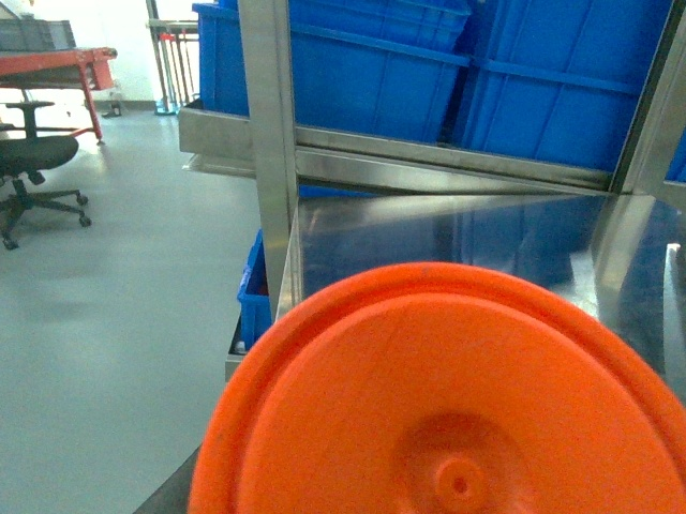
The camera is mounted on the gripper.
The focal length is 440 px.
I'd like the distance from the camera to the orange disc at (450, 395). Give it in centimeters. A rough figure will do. 8
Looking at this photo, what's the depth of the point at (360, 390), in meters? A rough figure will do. 0.08
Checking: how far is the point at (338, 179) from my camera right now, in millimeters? 725
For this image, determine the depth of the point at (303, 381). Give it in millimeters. 75
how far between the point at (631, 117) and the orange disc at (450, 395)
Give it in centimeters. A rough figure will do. 88
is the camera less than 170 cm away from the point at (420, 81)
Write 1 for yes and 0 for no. 1
